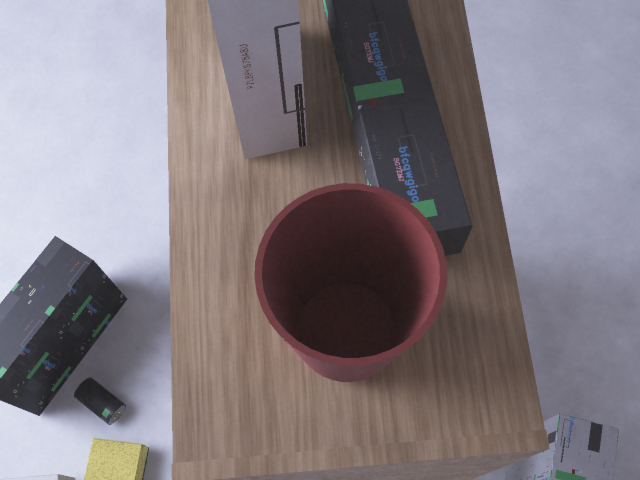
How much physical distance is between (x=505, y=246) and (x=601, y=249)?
0.738m

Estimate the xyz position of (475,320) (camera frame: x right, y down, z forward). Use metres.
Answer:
(0.082, 0.042, 0.398)

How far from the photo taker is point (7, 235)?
1.108 meters

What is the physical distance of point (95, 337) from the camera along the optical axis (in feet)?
3.412

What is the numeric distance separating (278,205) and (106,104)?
844 mm

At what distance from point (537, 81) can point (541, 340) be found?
0.415m

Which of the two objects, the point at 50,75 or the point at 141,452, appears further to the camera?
the point at 50,75

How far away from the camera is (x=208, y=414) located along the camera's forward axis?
0.383 meters

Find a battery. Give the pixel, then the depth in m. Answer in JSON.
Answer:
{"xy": [99, 400], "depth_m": 0.986}

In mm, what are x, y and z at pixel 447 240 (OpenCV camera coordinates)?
(65, 0, 388)

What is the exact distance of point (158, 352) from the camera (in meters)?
1.042

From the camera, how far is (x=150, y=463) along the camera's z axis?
98.9cm

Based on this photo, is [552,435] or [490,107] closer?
[552,435]

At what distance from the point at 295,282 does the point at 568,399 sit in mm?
754

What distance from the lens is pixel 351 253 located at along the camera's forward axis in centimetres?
37.2

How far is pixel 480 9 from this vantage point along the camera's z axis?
123.9 centimetres

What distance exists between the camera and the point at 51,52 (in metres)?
1.222

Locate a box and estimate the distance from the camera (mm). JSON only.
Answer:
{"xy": [52, 324], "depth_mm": 909}

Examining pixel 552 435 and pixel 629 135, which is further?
pixel 629 135
